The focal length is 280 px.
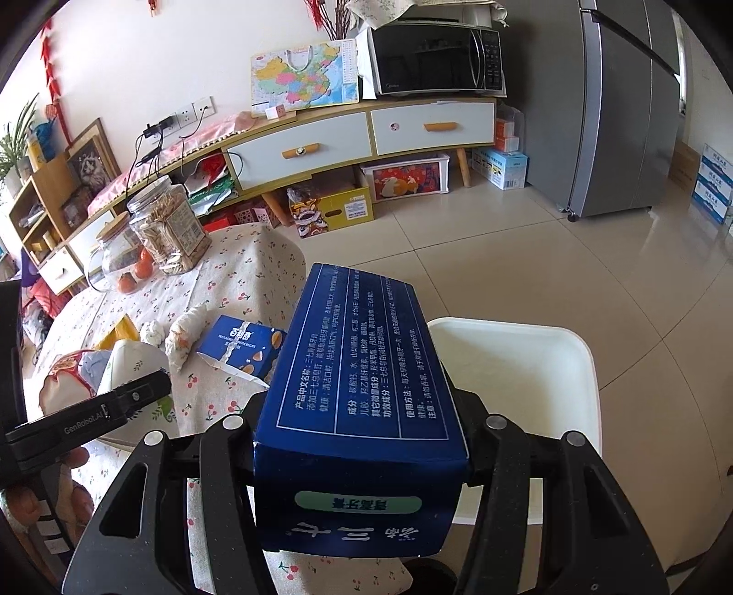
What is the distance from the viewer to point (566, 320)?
1.898ft

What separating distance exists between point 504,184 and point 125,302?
1.297 meters

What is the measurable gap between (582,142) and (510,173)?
0.384 m

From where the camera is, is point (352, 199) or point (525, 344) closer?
point (525, 344)

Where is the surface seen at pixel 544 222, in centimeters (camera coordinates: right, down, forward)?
(64.4, -27.6, 85.1)

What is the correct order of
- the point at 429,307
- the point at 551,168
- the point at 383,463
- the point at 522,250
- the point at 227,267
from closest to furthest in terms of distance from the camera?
the point at 383,463
the point at 227,267
the point at 429,307
the point at 522,250
the point at 551,168

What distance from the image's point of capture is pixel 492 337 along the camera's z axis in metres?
0.312

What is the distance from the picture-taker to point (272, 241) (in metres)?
0.483

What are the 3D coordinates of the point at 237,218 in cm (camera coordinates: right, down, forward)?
(-53.1, -32.9, 104.0)

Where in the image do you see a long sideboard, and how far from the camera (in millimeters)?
[367,132], 821 millimeters

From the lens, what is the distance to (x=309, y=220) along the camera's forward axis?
92.6 cm

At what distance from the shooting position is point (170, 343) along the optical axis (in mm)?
254

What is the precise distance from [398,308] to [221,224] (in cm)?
106.4

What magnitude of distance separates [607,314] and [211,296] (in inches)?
35.06

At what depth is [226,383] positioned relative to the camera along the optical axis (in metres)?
0.251

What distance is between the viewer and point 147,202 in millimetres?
307

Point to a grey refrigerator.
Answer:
(609, 105)

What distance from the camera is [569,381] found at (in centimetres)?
27.8

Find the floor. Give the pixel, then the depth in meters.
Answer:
[527, 257], 0.748 meters

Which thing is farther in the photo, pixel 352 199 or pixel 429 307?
pixel 352 199
